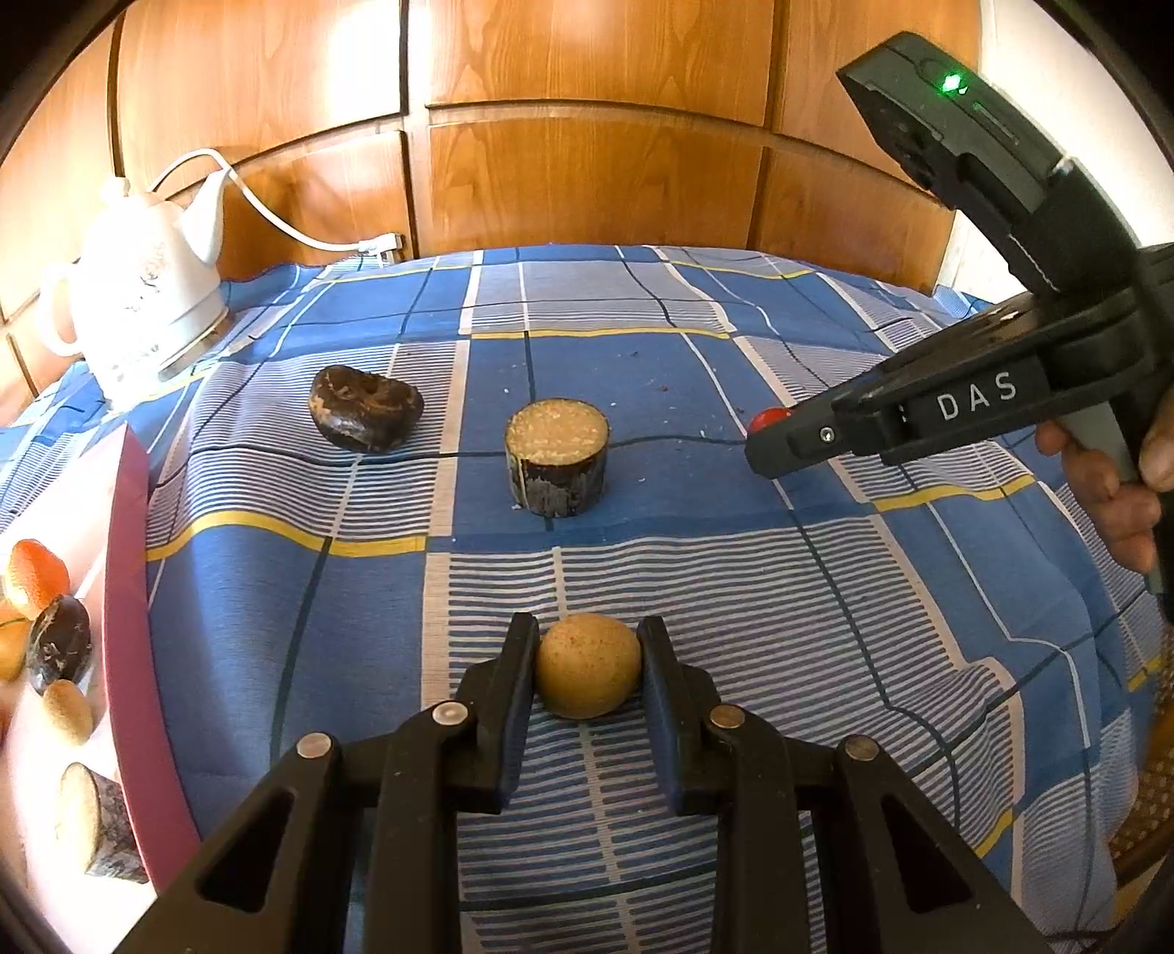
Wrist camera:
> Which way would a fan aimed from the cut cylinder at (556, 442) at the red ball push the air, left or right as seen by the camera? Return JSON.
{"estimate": "right"}
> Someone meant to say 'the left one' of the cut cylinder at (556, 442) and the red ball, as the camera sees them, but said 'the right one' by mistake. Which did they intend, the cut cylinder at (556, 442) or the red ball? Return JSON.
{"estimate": "the cut cylinder"}
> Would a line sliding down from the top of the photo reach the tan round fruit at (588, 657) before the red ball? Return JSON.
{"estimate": "no"}
